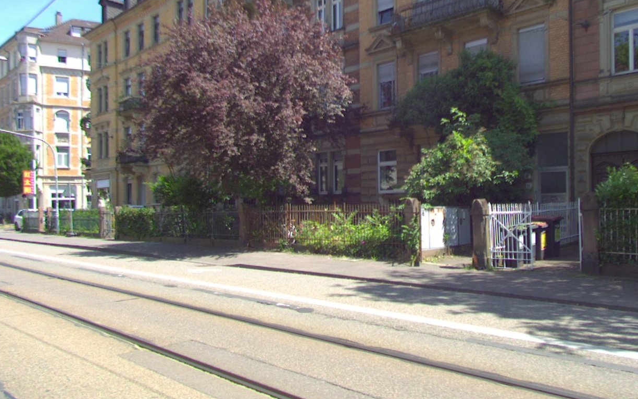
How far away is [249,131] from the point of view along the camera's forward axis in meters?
18.8

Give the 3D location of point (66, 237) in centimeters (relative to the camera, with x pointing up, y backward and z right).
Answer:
(-206, -3030, -1377)

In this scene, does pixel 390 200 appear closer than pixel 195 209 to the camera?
Yes

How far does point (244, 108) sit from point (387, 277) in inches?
330

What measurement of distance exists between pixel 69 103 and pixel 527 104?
187 ft

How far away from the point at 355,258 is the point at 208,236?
804cm

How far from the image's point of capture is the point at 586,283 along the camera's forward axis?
343 inches

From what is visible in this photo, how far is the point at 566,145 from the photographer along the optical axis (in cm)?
1621

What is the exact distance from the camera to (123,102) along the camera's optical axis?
1505 inches

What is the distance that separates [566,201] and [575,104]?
3.00 m

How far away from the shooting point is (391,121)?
20.1m

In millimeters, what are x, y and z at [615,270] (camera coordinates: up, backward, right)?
(-1332, -9464, 5708)

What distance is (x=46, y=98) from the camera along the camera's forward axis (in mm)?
60113

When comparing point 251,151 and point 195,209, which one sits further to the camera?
point 195,209

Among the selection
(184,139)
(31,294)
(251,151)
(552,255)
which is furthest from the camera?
(184,139)

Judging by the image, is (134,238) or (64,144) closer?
(134,238)

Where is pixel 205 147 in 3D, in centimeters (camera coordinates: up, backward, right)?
(179, -1899, -397)

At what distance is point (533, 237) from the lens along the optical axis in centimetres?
1194

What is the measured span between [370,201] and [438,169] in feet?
24.1

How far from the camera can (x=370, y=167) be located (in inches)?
874

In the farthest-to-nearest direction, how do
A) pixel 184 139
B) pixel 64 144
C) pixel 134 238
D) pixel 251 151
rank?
pixel 64 144
pixel 134 238
pixel 184 139
pixel 251 151

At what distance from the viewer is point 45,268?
1508 centimetres

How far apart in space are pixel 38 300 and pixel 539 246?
34.7 feet
